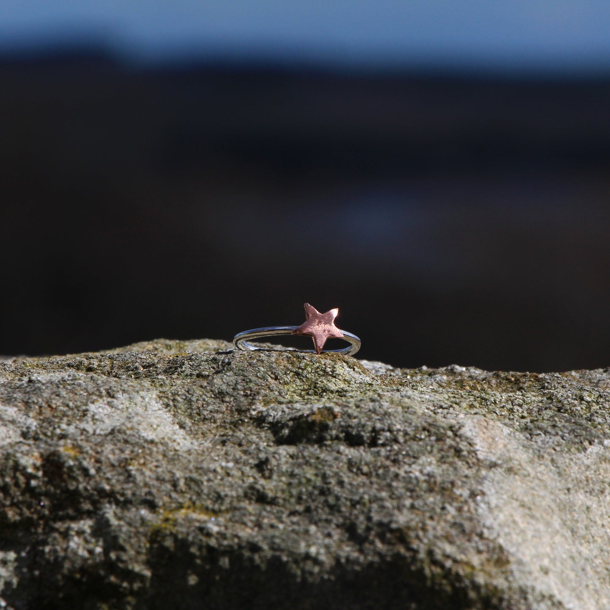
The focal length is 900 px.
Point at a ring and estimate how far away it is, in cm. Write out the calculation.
Pixel: (306, 329)
Endpoints: (233, 337), (355, 335)
Apparent size = √((355 − 233)² + (337 − 335)²) = 122 px
Physical size ≈ 1.9 cm
Depth = focal length × physical size ÷ apparent size = 900 × 1.9 ÷ 122 = 14.0 cm
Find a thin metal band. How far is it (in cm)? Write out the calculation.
Pixel: (289, 330)
Endpoints: (233, 337), (359, 345)
Apparent size = √((359 − 233)² + (345 − 337)²) = 126 px
Physical size ≈ 1.9 cm
Depth = focal length × physical size ÷ apparent size = 900 × 1.9 ÷ 126 = 13.6 cm
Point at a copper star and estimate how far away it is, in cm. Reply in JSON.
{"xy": [319, 326], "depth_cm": 13.6}
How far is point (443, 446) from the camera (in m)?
0.10
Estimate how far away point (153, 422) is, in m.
0.11
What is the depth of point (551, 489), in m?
0.10
